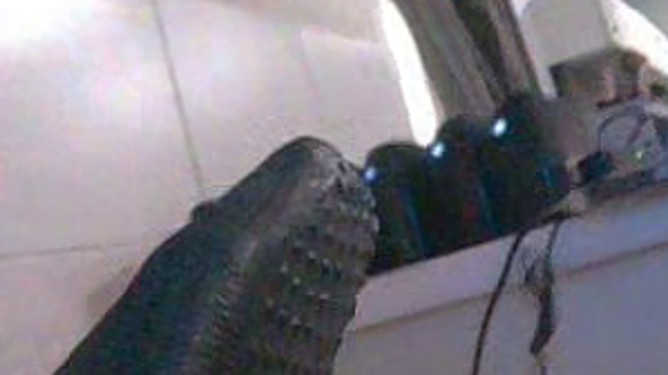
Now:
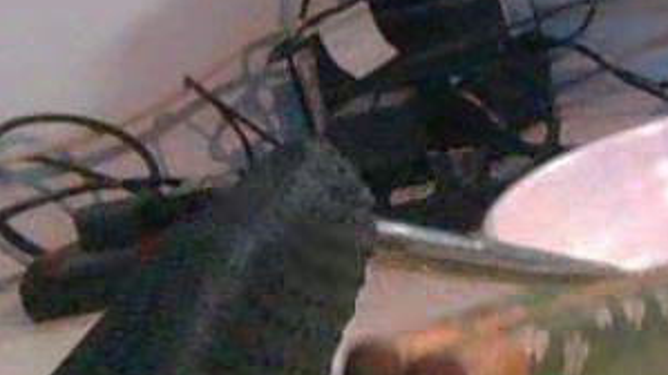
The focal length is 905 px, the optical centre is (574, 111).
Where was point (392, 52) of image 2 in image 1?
out of view
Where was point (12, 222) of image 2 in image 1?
out of view
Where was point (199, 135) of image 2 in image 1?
out of view
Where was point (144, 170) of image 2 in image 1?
out of view
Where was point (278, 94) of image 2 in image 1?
out of view
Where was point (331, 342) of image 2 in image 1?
on the gripper
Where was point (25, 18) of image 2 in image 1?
out of view
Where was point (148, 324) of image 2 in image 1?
on the gripper
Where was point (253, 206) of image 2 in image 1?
on the gripper
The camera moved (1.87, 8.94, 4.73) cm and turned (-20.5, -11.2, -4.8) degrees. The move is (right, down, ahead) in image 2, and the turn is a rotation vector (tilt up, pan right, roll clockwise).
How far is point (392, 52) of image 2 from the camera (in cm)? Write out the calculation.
Match in image 1: out of view, so can't triangulate
Estimated depth ≈ 60.6 cm
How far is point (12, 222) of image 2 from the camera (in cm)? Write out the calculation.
Match in image 1: out of view, so can't triangulate
Estimated depth ≈ 51.1 cm
